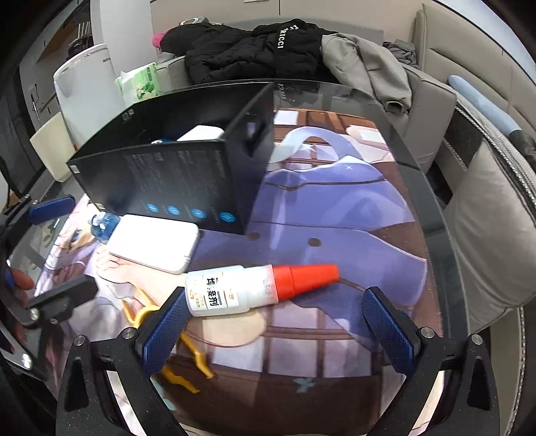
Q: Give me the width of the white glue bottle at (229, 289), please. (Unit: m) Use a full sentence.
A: The white glue bottle at (229, 289) has a width of 0.021m.
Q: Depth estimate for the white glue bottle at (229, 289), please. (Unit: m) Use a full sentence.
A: The white glue bottle at (229, 289) appears at a camera distance of 0.099m.
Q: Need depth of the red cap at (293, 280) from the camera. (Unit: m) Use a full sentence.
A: The red cap at (293, 280) has a depth from the camera of 0.103m.
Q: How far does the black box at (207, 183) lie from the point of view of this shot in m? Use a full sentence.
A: Relative to the camera, the black box at (207, 183) sits at a depth of 0.108m.
